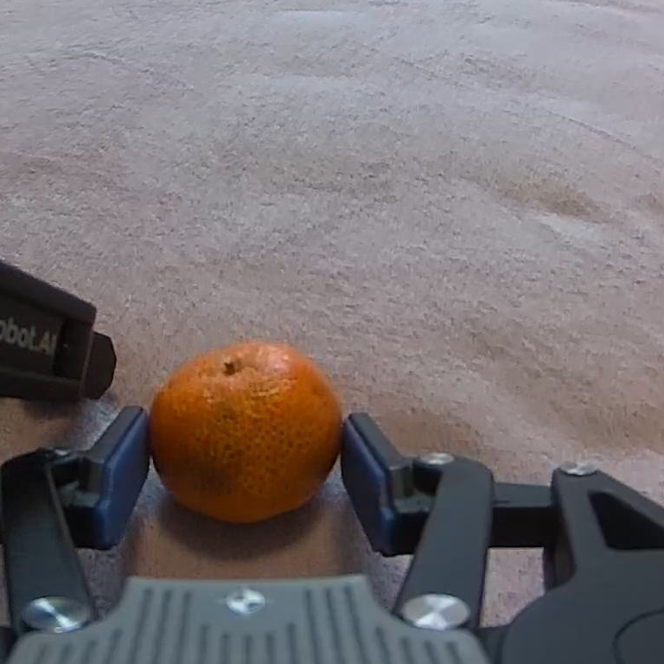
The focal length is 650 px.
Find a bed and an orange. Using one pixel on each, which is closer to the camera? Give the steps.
Bed: pixel (343, 81), depth: about 33.8 cm
Orange: pixel (245, 430), depth: about 12.4 cm
Comparison: 12.4 < 33.8
Closer to the camera: orange
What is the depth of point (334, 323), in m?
0.205
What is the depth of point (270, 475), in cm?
12.4
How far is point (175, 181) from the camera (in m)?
0.269
